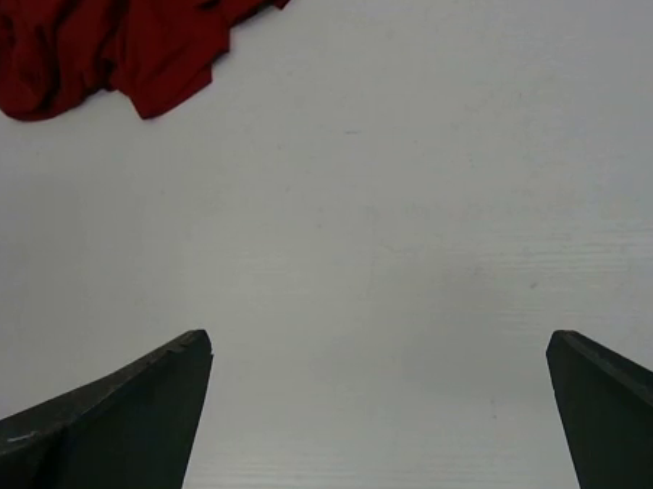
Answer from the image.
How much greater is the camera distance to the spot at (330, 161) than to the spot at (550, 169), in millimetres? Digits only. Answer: 60
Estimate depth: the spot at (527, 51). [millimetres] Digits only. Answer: 404
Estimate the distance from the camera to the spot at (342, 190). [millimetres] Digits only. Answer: 428
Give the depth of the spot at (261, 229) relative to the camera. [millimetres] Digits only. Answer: 447
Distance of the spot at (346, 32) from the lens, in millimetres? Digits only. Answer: 463
